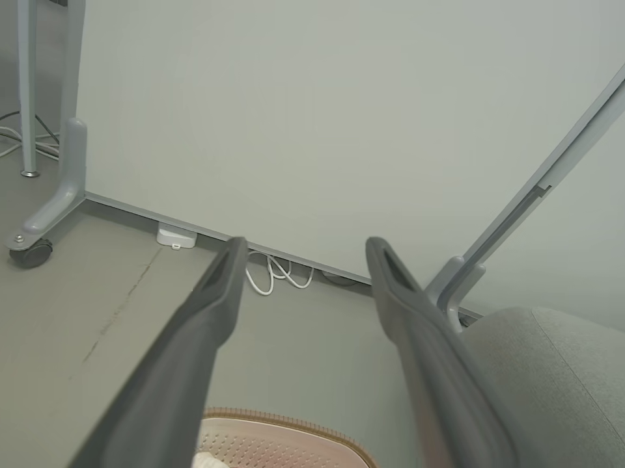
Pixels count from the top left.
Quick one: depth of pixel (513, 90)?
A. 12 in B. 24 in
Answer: B. 24 in
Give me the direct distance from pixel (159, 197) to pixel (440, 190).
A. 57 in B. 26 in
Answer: B. 26 in
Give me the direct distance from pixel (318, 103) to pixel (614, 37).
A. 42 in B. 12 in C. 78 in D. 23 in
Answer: D. 23 in
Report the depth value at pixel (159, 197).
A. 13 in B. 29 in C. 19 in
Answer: B. 29 in
